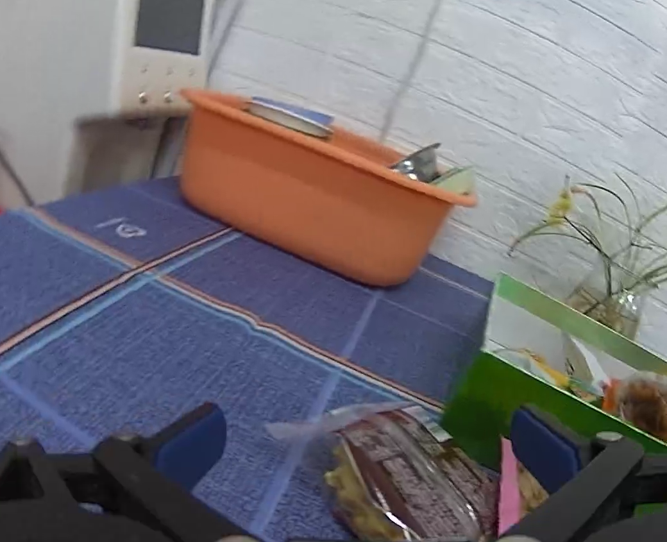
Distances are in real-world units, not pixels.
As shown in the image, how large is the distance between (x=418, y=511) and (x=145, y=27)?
581 mm

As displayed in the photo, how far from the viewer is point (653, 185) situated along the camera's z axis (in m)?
0.58

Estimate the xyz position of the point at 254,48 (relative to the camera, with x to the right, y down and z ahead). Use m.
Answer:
(-0.126, -0.339, 0.669)

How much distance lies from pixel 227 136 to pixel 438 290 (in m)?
0.29

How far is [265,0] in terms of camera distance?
2.109ft

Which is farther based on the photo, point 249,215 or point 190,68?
point 190,68

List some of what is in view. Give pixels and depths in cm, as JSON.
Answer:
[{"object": "dark printed label", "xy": [405, 476], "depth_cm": 19.4}, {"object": "grey screen", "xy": [167, 21], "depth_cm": 54.0}]

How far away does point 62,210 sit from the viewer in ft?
1.24

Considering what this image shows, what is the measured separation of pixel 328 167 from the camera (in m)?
0.42

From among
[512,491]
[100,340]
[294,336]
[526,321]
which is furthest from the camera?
[526,321]

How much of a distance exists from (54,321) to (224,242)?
218 mm

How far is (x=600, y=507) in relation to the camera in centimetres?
6.3

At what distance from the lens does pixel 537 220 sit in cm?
64.0

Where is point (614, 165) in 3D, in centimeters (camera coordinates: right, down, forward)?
(39.8, -15.6, 58.8)

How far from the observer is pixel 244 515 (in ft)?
0.60

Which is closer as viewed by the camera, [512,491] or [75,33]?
[512,491]

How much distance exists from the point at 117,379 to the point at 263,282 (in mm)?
184

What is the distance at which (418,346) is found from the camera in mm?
394
